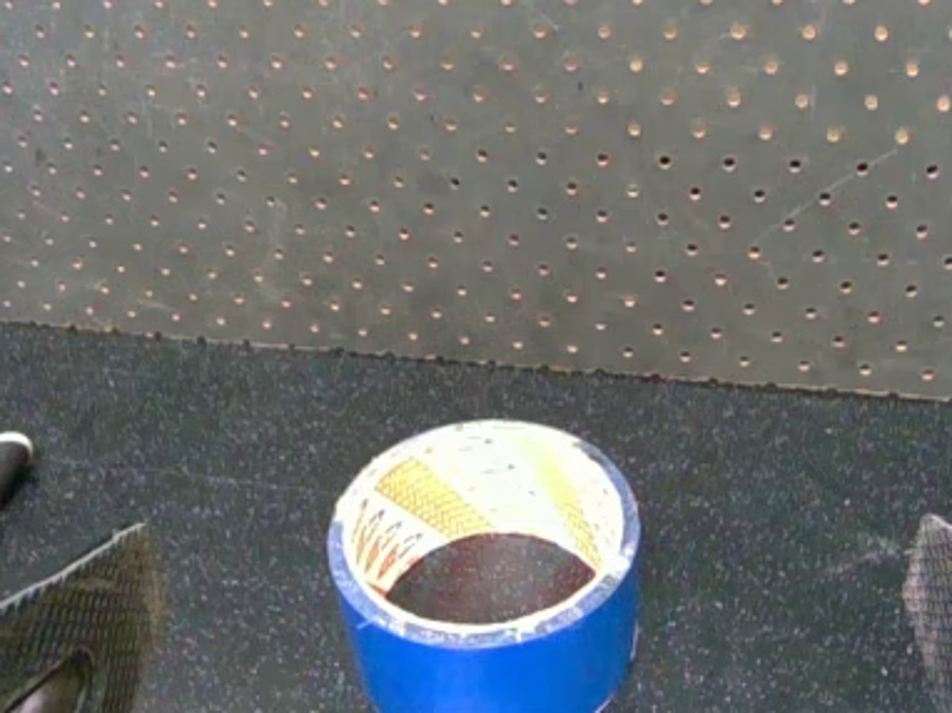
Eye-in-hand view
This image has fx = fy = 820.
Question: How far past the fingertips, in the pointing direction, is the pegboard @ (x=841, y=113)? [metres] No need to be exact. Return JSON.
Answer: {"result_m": 0.24}

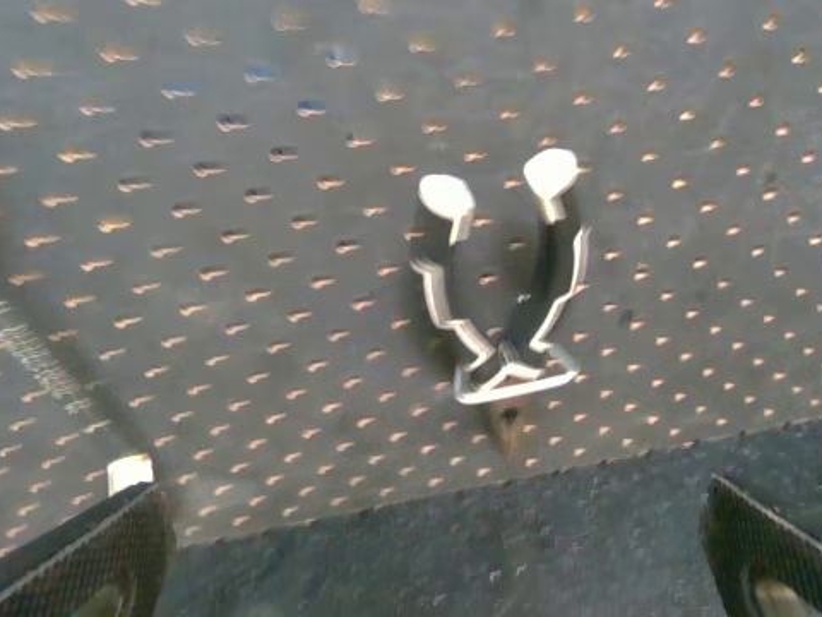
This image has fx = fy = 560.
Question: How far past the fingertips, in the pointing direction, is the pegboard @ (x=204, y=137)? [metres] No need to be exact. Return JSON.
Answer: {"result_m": 0.11}

